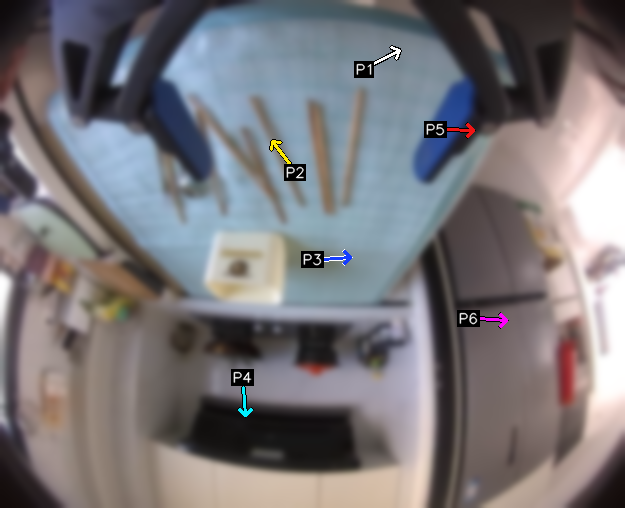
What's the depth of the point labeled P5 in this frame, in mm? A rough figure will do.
~65 millimetres
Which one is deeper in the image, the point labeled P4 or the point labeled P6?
the point labeled P4
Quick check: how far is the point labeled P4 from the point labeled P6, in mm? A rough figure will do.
~1443 millimetres
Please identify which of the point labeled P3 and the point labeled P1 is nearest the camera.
the point labeled P1
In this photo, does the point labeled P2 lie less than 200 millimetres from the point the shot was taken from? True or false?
false
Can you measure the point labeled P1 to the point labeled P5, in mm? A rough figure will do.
~221 millimetres
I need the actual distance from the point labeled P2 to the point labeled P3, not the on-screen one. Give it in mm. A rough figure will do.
~375 millimetres
